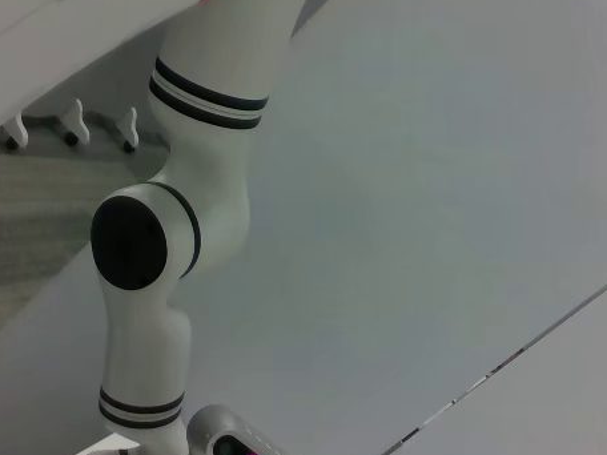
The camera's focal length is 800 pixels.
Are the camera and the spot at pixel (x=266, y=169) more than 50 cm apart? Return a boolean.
True

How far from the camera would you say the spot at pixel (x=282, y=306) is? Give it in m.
Around 0.911 m.

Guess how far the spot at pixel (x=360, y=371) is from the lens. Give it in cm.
Around 88.3 cm.

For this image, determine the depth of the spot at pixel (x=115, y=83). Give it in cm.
Around 383.3 cm.

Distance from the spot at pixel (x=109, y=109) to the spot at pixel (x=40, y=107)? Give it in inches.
Around 26.4 in.

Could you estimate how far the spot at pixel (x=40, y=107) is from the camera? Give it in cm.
Around 331.7 cm.

